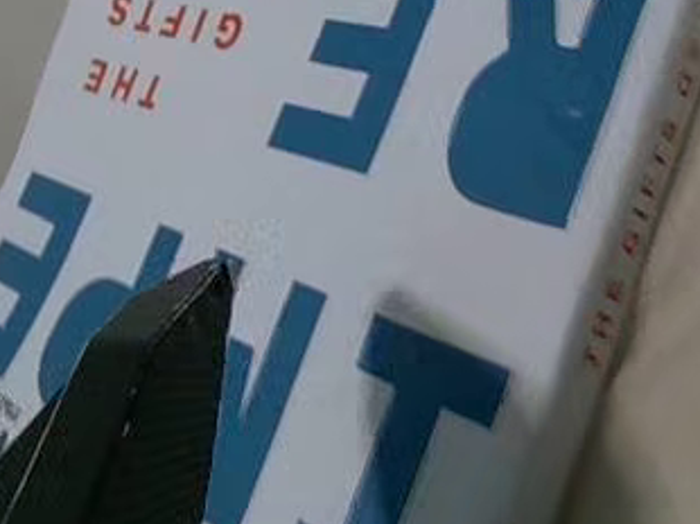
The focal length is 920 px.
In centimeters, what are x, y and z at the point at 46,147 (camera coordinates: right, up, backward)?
(-6.0, 2.3, -18.7)

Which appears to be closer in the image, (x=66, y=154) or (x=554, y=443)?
(x=554, y=443)

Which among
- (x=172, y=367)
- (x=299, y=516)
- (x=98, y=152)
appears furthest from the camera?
(x=98, y=152)

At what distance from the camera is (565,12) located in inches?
4.63

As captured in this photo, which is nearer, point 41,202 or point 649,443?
point 649,443

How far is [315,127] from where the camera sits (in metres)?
0.14

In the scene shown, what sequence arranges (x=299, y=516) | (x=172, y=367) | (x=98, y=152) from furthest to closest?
(x=98, y=152)
(x=299, y=516)
(x=172, y=367)

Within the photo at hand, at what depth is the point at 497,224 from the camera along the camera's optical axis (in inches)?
4.68

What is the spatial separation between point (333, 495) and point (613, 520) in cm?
3.7

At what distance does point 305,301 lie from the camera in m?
0.14

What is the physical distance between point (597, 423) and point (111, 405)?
0.06 metres

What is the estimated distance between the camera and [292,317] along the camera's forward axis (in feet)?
0.45

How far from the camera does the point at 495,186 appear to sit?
12.0 cm

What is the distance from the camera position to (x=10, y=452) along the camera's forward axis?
0.08 metres

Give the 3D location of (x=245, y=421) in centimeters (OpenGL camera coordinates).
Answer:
(-1.5, -2.3, -13.8)

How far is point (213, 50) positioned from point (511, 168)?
0.215ft

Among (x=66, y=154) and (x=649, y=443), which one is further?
(x=66, y=154)

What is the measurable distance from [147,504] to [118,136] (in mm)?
102

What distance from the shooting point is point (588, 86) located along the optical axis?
0.11 meters

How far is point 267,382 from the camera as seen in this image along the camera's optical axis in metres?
0.14

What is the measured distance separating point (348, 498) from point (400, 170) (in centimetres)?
4.5

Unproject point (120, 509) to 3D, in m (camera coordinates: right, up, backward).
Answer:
(-0.018, -0.020, -0.078)

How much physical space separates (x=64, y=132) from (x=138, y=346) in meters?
0.11
